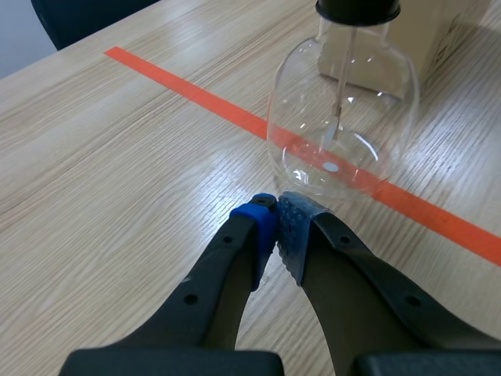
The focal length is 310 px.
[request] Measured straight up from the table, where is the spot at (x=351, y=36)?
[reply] 0.108 m.
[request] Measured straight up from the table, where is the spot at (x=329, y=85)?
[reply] 0.085 m.
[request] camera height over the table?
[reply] 0.185 m.
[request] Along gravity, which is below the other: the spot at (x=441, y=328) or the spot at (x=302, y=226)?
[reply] The spot at (x=302, y=226).
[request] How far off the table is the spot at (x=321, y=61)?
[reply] 0.095 m.
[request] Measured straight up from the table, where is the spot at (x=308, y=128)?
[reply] 0.000 m.
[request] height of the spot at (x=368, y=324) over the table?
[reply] 0.096 m.
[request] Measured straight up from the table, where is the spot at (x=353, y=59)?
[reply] 0.097 m.
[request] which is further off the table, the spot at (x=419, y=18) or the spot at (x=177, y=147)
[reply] The spot at (x=419, y=18).
